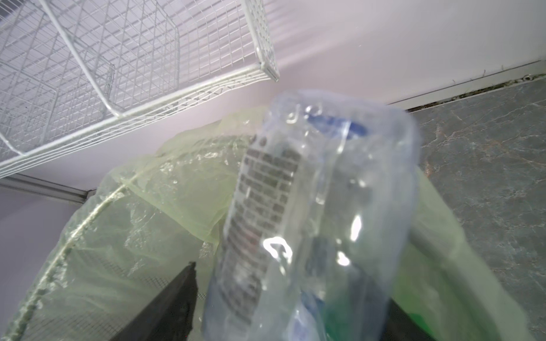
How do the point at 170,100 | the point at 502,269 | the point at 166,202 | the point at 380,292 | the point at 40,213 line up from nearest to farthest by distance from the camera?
the point at 380,292 < the point at 170,100 < the point at 166,202 < the point at 502,269 < the point at 40,213

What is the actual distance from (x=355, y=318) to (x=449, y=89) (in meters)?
0.473

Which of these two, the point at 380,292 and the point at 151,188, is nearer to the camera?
the point at 380,292

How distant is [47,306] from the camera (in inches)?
5.37

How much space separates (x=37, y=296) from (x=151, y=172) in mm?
105

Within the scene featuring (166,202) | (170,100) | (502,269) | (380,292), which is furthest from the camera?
(502,269)

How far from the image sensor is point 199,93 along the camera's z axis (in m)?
0.124

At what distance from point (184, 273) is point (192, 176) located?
6.9 centimetres

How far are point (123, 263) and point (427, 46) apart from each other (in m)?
0.474

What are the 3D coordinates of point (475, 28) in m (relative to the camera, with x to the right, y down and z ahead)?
(0.306, -0.202, 0.294)

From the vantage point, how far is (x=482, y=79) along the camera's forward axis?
1.190 ft

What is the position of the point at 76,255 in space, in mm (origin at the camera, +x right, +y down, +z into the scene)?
(-141, 57, 143)

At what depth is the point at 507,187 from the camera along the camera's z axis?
29.2 cm

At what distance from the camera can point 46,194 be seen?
559 millimetres

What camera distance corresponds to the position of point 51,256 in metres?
0.139

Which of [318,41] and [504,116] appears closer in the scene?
[318,41]

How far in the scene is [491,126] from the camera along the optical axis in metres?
0.325

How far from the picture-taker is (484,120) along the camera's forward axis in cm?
33.1

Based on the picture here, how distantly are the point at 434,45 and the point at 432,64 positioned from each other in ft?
0.131

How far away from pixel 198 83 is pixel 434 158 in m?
0.387

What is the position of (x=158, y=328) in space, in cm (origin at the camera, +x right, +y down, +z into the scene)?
(-3.7, 4.7, 6.5)

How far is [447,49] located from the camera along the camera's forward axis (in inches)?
12.54

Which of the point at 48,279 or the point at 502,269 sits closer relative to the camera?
the point at 48,279
